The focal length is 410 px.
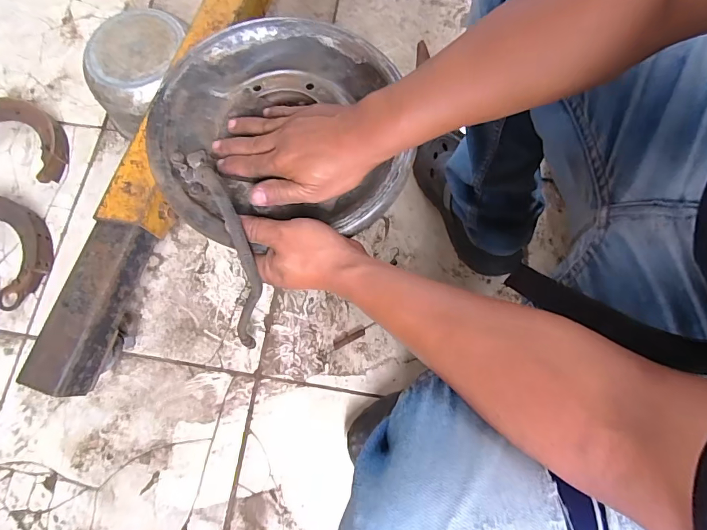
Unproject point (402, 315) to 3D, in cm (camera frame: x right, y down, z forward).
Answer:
(3.5, 3.6, 29.9)

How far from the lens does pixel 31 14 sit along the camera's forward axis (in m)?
0.833

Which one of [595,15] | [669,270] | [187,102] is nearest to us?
[595,15]

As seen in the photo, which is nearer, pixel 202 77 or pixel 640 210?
pixel 640 210

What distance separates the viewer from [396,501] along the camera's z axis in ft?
0.717

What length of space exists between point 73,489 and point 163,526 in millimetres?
148

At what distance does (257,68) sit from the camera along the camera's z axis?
0.460 meters

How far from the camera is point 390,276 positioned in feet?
1.063

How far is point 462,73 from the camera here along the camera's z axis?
29.7 cm

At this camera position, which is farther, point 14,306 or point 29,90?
point 29,90

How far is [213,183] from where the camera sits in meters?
0.346

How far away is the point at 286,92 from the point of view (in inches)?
17.08

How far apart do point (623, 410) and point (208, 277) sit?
0.615m

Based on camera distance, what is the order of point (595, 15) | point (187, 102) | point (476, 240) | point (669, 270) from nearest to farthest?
point (595, 15), point (669, 270), point (187, 102), point (476, 240)

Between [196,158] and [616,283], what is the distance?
38.9 centimetres

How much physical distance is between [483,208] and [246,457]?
0.506 metres

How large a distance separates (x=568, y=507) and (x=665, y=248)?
0.213 m

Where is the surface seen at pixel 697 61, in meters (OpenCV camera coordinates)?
(0.279, -0.166, 0.336)

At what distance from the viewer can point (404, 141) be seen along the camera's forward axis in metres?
0.332

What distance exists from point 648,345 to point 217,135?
0.407 m

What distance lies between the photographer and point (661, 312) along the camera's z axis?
304mm

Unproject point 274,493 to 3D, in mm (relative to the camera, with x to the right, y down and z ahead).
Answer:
(-117, 336, 611)

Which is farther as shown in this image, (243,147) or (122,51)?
(122,51)
